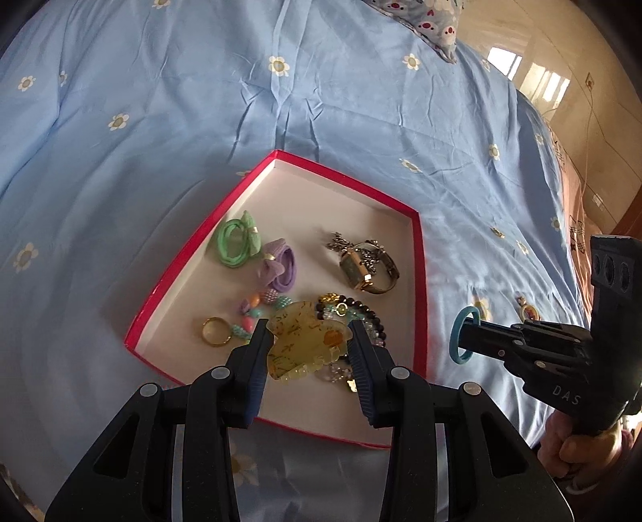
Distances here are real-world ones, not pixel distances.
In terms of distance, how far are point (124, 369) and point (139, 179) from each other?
24.2 cm

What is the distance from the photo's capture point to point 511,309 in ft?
0.893

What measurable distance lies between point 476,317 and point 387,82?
0.521 meters

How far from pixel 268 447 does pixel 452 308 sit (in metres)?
0.234

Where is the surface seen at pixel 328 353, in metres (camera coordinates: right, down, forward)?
(0.008, 0.040, 0.105)

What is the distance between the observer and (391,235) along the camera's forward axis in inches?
11.71

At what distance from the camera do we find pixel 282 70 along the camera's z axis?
357mm

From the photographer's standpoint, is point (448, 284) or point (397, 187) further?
point (397, 187)

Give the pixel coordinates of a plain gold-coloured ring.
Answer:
(216, 331)

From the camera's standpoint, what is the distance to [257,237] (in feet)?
0.696

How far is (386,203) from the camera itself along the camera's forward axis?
1.026ft

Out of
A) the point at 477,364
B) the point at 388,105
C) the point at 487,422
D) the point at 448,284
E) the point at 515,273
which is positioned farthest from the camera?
the point at 388,105

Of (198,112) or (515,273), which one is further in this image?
(198,112)

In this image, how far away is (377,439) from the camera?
148 millimetres

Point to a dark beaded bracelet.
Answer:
[361, 309]

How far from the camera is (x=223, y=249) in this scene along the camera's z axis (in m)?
0.204

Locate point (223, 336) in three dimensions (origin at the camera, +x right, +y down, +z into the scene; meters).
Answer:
(-0.063, 0.052, 0.168)

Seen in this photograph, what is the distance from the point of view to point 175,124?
1.115 ft

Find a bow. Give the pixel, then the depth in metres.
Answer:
(237, 241), 0.213 metres

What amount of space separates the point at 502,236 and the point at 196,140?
579 millimetres
